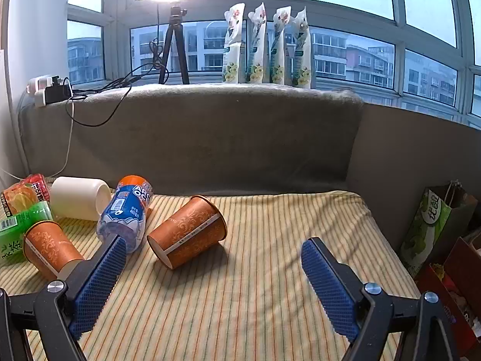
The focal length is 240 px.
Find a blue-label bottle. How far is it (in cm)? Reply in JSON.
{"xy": [126, 215], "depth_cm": 28.9}
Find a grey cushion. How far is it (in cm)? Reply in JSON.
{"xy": [211, 138], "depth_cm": 45.3}
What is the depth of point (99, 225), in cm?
27.8
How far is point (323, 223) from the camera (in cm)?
33.6
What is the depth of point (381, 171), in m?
0.439
